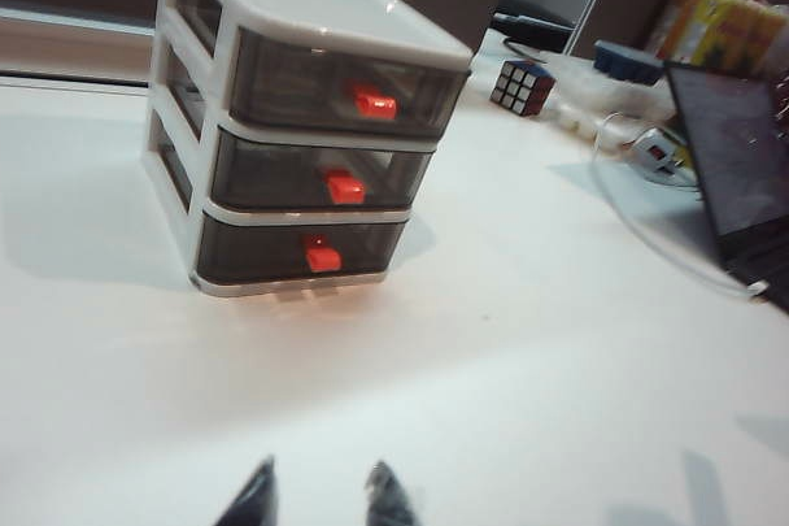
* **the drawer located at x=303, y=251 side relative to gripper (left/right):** left
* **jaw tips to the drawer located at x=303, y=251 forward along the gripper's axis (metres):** 0.238
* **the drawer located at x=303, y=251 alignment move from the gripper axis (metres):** left by 0.042, then down by 0.092
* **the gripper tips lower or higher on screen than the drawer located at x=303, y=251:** lower
